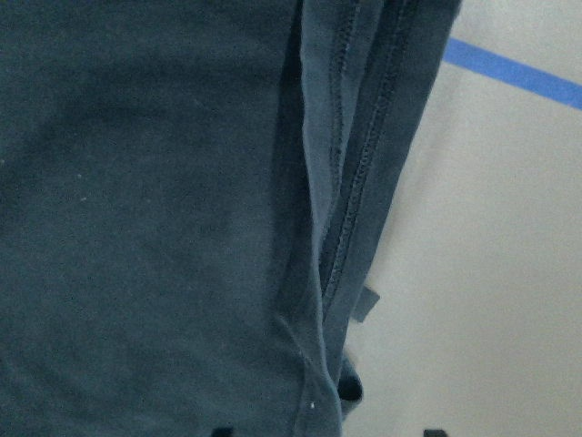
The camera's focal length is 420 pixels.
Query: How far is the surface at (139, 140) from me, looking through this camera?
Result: 0.172 meters
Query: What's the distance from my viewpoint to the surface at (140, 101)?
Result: 0.168 meters
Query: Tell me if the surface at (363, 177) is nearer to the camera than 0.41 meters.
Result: Yes
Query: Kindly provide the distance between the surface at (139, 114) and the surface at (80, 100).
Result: 0.022 meters
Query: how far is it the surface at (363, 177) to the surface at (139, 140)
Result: 0.095 meters
